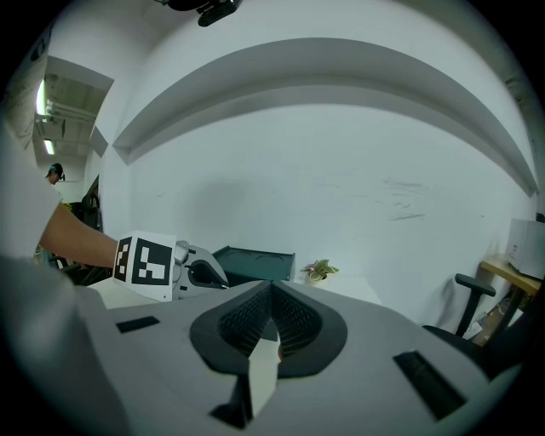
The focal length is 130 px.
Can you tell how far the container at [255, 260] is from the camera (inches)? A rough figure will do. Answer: Approximately 14 in.
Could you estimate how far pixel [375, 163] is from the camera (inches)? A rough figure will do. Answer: Approximately 12 in.
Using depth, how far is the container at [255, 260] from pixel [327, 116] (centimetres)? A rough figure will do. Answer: Approximately 50 cm.
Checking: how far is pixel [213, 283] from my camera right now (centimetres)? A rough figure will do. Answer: Approximately 24 cm.
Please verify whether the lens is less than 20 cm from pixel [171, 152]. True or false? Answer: False.
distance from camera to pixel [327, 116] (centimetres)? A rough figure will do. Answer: Approximately 33 cm.
